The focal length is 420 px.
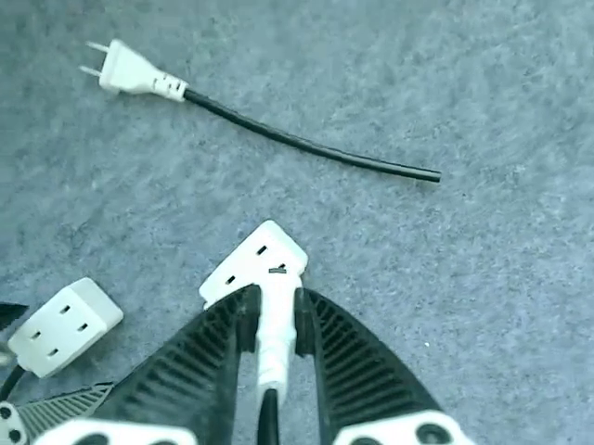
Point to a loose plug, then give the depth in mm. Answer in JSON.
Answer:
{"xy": [131, 69], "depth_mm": 200}

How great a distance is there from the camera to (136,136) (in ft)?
0.71

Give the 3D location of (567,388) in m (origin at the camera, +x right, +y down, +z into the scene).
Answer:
(0.137, 0.087, 0.220)

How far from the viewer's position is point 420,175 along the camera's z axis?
0.21m

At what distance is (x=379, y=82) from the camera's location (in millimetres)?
207

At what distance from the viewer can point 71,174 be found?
0.716ft

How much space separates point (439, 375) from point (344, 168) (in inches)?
4.78

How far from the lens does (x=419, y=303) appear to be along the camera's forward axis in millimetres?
221

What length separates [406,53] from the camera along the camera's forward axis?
205mm

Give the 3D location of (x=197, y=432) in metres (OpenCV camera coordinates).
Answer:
(-0.020, 0.038, 0.077)

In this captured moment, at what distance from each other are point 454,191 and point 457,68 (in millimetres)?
60

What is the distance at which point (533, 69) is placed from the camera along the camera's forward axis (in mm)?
203

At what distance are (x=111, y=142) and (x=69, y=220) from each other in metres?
0.05

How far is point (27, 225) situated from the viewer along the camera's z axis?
22.0 centimetres

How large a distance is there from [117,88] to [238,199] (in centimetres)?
7.9
